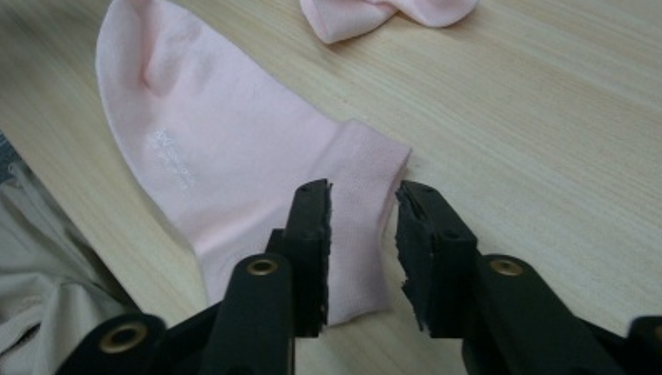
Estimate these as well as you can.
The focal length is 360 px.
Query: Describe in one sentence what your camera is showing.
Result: A pale pink sock lies flat between my two black gripper fingers, with another pink fabric item partly visible at the top and some khaki clothing at the left edge.
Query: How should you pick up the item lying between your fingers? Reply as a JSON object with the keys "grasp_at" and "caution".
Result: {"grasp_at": "the open end nearest the gripper, pinching the fabric between both fingers", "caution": "the fabric is soft and lies flat, so close low over the surface without pressing hard into it"}
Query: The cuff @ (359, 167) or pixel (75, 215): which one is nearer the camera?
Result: cuff @ (359, 167)
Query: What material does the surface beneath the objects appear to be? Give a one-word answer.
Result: Wood
